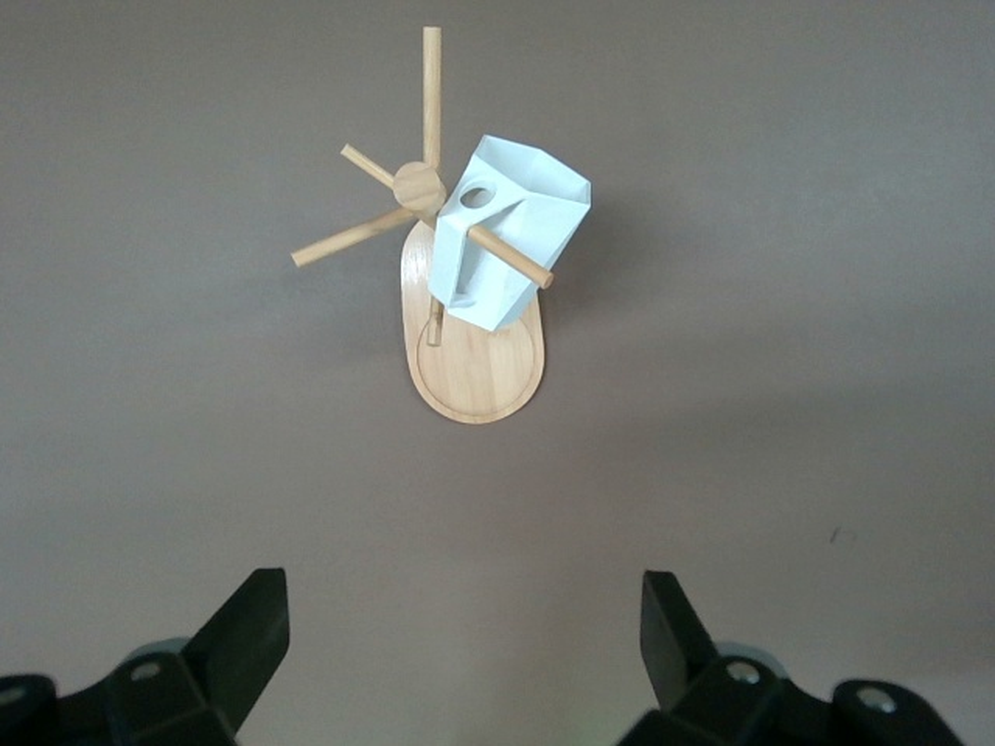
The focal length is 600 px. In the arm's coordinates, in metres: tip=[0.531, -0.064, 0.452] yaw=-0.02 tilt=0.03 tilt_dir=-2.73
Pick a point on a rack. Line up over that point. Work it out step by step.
Rack: pixel (484, 373)
Where the gripper would land: (503, 397)
Error right in the picture ≈ -0.019 m
Error up in the picture ≈ 0.024 m
Picture right, in the arm's axes = (cos(yaw), sin(yaw)) = (cos(-0.02), sin(-0.02)) = (1.000, -0.020)
Picture up, in the arm's axes = (-sin(yaw), cos(yaw)) = (0.020, 1.000)
Move = error right × picture right + error up × picture up = -0.019 × (1.000, -0.020) + 0.024 × (0.020, 1.000) = (-0.019, 0.024) m
Target = tip + move = (0.531, -0.064) + (-0.019, 0.024) = (0.512, -0.040) m
Length of the move = √((-0.019)² + 0.024²) = 0.031 m
Lined up before the move (within 0.02 m)? 0.031 ≥ 0.02, so no
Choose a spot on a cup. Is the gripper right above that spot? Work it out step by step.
Cup: pixel (537, 224)
Where the gripper would land: (503, 397)
Error right in the picture ≈ 0.026 m
Error up in the picture ≈ 0.132 m
Picture right, in the arm's axes = (cos(yaw), sin(yaw)) = (cos(-0.02), sin(-0.02)) = (1.000, -0.020)
Picture up, in the arm's axes = (-sin(yaw), cos(yaw)) = (0.020, 1.000)
Move = error right × picture right + error up × picture up = 0.026 × (1.000, -0.020) + 0.132 × (0.020, 1.000) = (0.029, 0.131) m
Target = tip + move = (0.531, -0.064) + (0.029, 0.131) = (0.560, 0.067) m
Length of the move = √(0.029² + 0.131²) = 0.134 m
Lined up (within 0.02 m)? 0.134 ≥ 0.02, so no
